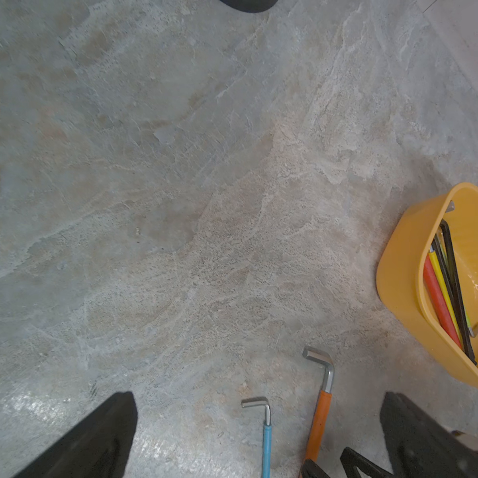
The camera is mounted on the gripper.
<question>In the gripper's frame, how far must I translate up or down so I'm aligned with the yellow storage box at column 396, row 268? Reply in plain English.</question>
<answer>It's 5.4cm down.</answer>
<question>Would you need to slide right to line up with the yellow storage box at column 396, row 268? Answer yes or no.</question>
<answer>Yes.</answer>
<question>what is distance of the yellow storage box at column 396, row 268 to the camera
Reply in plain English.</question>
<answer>28.1cm, roughly.</answer>
